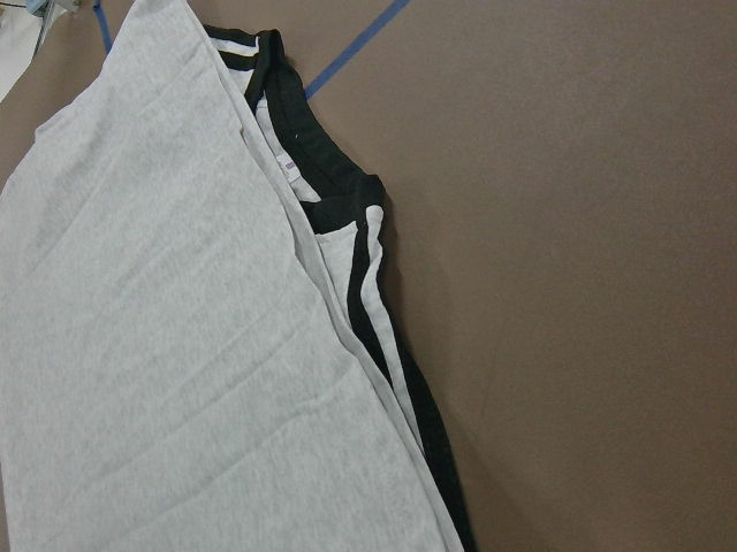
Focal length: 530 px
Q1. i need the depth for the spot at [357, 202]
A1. 29 centimetres

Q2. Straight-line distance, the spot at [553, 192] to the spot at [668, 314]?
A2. 7 centimetres

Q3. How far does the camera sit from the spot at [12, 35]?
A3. 103 centimetres

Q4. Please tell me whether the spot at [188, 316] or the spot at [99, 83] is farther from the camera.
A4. The spot at [99, 83]

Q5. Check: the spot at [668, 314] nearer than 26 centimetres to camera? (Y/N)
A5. Y

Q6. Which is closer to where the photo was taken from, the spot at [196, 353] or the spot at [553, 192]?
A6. The spot at [553, 192]

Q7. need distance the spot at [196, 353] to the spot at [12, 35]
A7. 104 centimetres

